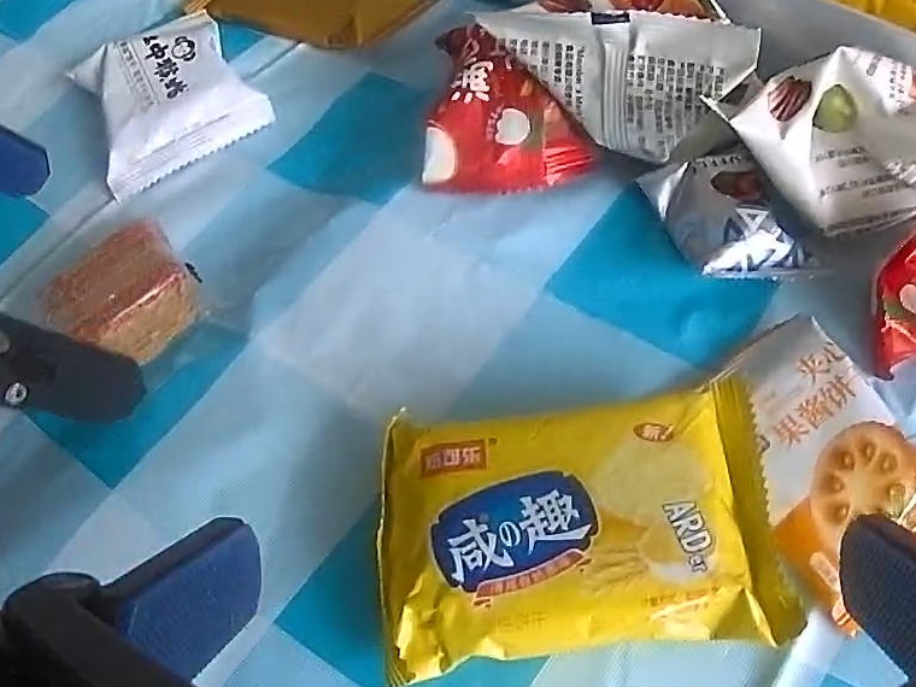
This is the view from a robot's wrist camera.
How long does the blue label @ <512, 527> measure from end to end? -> Around 0.034 m.
